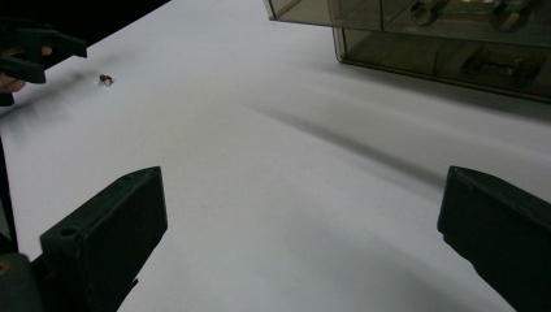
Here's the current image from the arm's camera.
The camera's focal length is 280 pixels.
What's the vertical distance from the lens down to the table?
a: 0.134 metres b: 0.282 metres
a
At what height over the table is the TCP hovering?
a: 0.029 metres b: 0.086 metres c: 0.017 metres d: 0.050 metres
d
